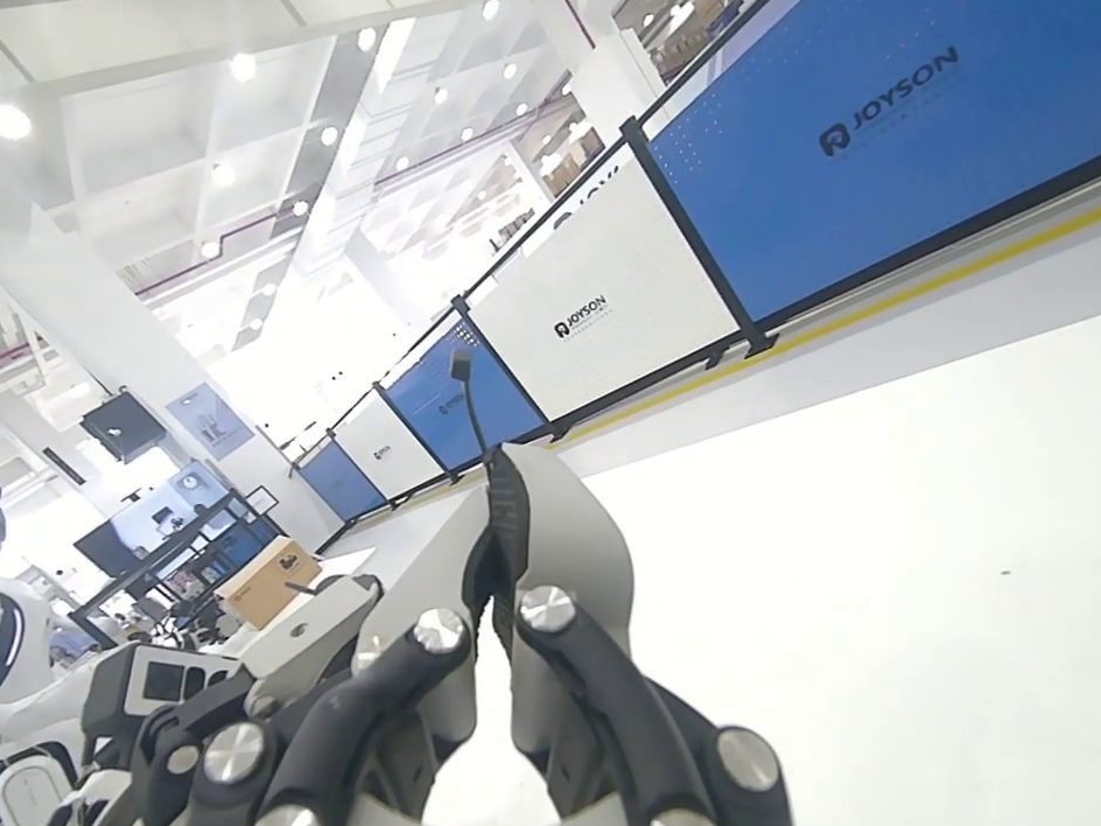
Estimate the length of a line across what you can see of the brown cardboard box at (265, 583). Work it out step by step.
Actual size ≈ 26.5 cm
Endpoints: (236, 612), (302, 548)
Apparent size = √((302 - 236)² + (612 - 548)²) = 92 px
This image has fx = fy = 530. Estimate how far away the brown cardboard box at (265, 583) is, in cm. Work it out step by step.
Distance = focal length · actual size / apparent size = 530 · 26.5 / 92 = 152.7 cm
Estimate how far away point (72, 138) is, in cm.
441.9
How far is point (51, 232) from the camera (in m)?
3.905
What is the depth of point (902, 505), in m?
0.310
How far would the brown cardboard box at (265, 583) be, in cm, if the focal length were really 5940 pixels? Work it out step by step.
Distance = focal length · actual size / apparent size = 5940 · 26.5 / 92 = 1711.0 cm
